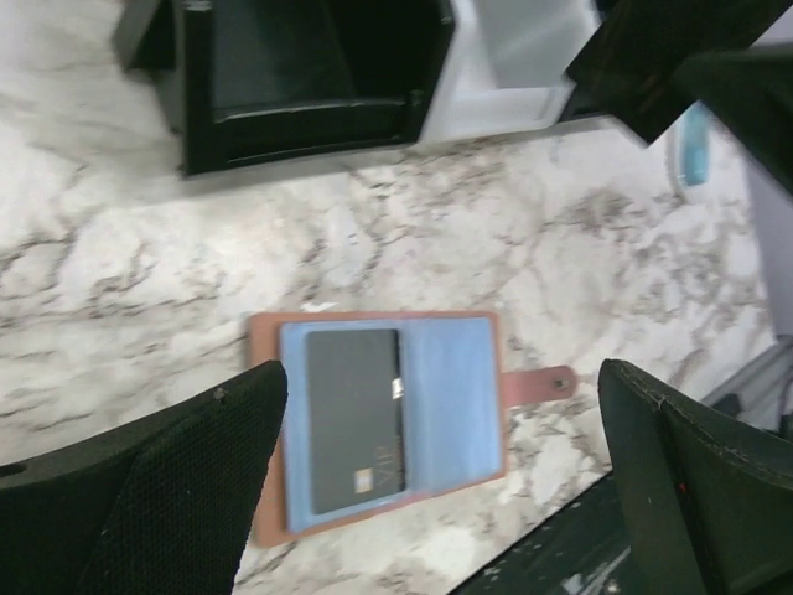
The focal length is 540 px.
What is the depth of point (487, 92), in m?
0.296
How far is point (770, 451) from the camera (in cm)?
8.2
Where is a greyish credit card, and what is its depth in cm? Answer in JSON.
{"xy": [356, 393], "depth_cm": 26.8}
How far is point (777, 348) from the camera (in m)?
0.695
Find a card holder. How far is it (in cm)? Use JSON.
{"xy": [330, 489], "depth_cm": 25.4}
